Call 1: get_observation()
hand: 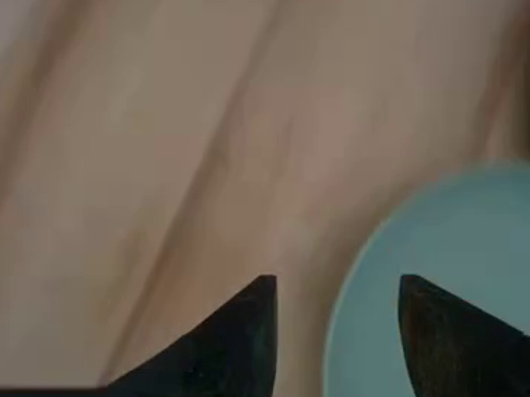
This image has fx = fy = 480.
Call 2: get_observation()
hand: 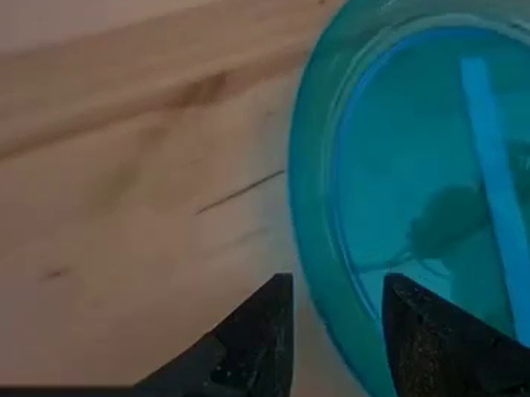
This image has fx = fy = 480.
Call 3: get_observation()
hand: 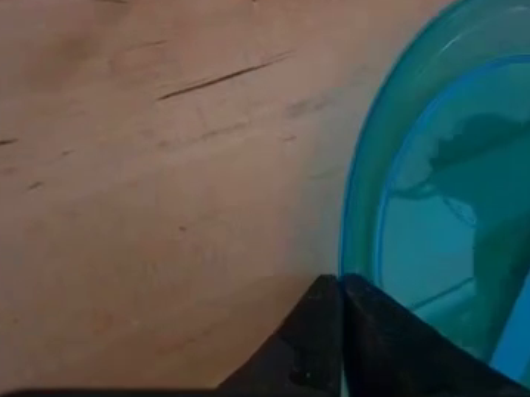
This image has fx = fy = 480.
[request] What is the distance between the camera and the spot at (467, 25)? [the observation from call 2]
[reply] About 162 millimeters.
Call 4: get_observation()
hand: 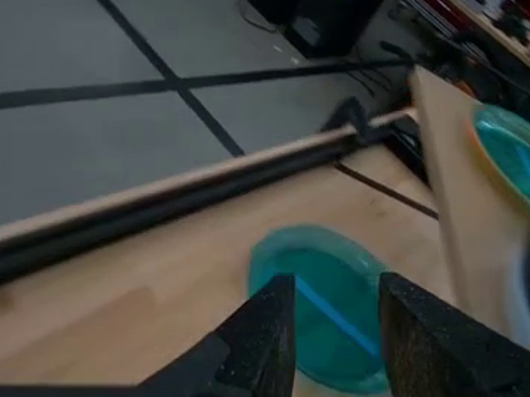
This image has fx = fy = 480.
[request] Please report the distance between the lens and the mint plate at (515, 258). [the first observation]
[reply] About 276 millimeters.
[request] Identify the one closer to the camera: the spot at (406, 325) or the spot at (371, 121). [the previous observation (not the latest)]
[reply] The spot at (406, 325).
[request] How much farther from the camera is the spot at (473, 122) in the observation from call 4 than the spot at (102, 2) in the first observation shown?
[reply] 174 millimeters.
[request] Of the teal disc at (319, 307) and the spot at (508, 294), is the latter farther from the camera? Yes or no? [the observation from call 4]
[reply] No.
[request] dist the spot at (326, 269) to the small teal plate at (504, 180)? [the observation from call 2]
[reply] About 72 millimeters.
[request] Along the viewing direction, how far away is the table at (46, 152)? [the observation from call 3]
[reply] About 96 millimeters.
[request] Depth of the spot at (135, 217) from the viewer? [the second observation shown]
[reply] About 114 millimeters.
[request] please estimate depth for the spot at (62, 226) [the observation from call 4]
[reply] About 330 millimeters.
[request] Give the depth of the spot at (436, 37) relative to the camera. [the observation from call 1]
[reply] About 281 millimeters.
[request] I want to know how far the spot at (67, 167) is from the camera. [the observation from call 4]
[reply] About 1472 millimeters.
